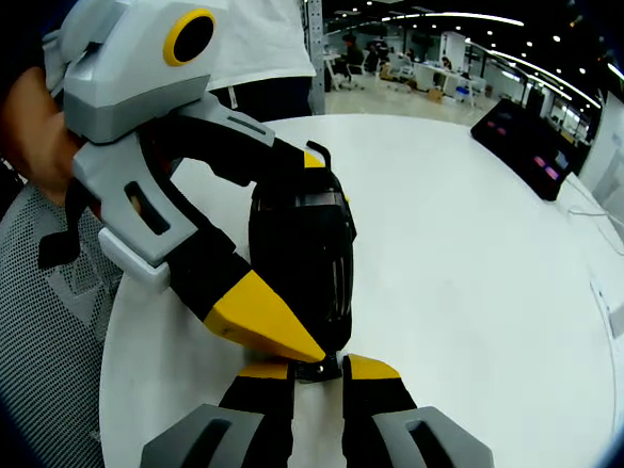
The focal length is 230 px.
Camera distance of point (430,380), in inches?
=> 4.3
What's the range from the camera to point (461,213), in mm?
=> 208
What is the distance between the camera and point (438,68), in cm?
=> 261.0
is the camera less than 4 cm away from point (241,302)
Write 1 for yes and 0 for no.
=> 0
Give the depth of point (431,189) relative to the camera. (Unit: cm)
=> 23.9
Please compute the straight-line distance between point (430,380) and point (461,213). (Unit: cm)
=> 17.7
